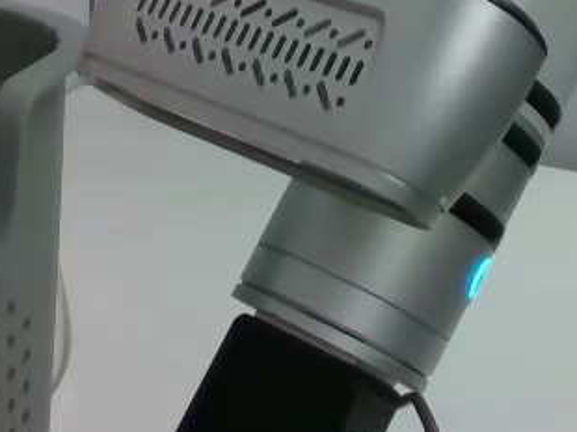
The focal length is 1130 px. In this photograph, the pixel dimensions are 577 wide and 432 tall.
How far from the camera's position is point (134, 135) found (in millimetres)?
805

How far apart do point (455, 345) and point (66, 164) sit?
30.2cm

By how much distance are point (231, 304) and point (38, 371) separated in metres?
0.26

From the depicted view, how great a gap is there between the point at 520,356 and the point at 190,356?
6.55 inches

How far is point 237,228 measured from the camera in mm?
680

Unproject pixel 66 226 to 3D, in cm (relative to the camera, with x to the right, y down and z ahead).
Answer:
(-12.8, 0.6, 66.2)

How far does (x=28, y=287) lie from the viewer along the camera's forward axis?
0.31 metres

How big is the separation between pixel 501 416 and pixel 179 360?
15.3cm

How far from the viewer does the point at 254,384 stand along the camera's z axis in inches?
9.90

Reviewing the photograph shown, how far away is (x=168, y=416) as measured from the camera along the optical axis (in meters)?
0.50

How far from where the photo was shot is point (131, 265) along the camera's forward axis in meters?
0.62

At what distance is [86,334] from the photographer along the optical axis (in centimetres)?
55.2

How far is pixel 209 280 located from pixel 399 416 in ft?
0.49

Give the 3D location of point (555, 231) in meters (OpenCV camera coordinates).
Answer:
(0.171, 0.010, 0.719)

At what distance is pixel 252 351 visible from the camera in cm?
25.3

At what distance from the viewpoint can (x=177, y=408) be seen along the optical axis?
501mm

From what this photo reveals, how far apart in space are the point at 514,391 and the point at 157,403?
17.0 centimetres

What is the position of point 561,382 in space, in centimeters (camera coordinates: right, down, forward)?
(13.4, 8.2, 55.1)
